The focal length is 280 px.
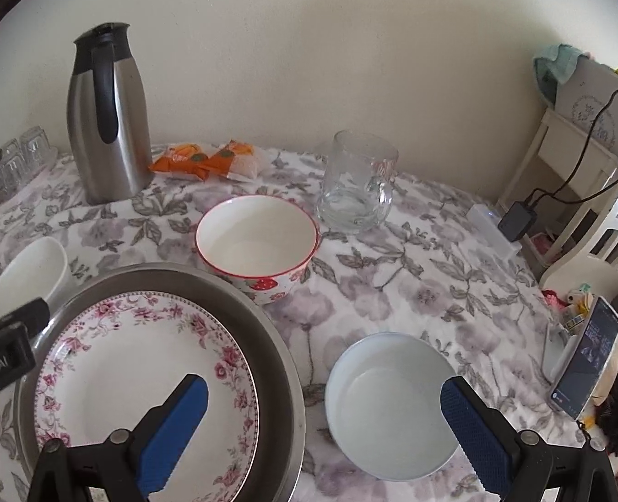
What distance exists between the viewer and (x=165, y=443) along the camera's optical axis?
63mm

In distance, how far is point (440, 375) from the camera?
19.4cm

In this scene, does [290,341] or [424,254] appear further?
[424,254]

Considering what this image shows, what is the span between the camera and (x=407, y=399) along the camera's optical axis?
7.77 inches

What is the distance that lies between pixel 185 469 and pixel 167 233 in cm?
26.7

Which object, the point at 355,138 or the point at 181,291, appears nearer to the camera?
the point at 181,291

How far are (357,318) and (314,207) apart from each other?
178mm

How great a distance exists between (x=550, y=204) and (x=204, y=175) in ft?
2.671

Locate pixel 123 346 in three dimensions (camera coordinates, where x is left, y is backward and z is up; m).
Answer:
(0.152, -0.183, -0.070)

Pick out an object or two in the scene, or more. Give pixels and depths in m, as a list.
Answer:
- floral tablecloth [431, 265]: 0.351 m

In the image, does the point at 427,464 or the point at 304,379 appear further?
the point at 304,379

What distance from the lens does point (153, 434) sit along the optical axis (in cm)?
6.0

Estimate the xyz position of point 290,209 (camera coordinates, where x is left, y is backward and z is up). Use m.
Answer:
(0.019, -0.293, 0.044)

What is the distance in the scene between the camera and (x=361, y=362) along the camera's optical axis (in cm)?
20.3

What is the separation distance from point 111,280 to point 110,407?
10.5 cm

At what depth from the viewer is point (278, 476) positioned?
0.120 m

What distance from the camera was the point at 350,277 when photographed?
0.312 meters

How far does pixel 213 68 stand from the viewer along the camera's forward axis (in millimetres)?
427
